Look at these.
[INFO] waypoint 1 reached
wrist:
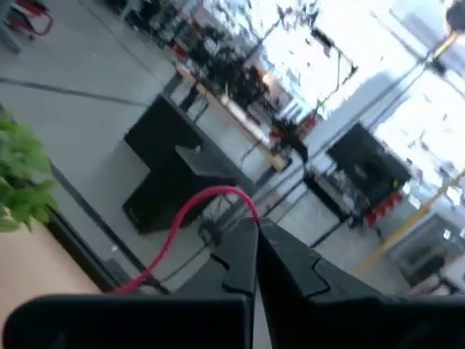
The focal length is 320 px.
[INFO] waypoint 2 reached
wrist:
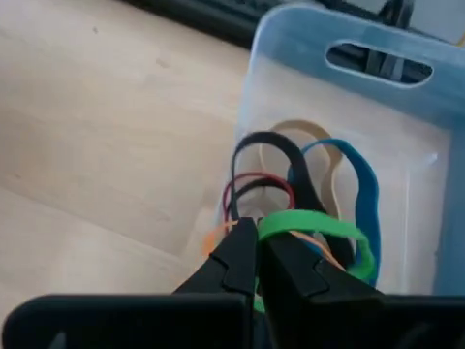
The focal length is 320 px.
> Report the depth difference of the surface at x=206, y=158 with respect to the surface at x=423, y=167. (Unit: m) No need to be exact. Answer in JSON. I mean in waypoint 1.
{"estimate_m": -1.1}
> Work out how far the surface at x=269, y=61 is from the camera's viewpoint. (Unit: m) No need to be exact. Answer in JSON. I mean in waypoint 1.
{"estimate_m": 3.4}
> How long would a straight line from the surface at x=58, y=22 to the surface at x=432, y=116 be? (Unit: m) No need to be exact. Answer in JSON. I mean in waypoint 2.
{"estimate_m": 0.3}
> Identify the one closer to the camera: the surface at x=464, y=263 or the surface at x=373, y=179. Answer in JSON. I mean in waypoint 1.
{"estimate": "surface at x=373, y=179"}
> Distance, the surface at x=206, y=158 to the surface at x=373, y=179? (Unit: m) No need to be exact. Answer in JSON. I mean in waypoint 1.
{"estimate_m": 1.3}
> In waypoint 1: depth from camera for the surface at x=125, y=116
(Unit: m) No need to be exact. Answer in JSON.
{"estimate_m": 3.2}
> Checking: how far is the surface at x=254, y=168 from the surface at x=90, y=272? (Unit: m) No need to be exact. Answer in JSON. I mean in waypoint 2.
{"estimate_m": 0.1}
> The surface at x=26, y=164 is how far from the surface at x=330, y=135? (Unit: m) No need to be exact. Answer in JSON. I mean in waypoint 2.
{"estimate_m": 0.2}
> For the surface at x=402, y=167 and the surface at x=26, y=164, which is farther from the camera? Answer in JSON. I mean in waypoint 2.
{"estimate": "surface at x=402, y=167"}
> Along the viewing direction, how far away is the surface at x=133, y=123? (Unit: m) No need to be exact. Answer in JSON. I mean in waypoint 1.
{"estimate_m": 3.2}
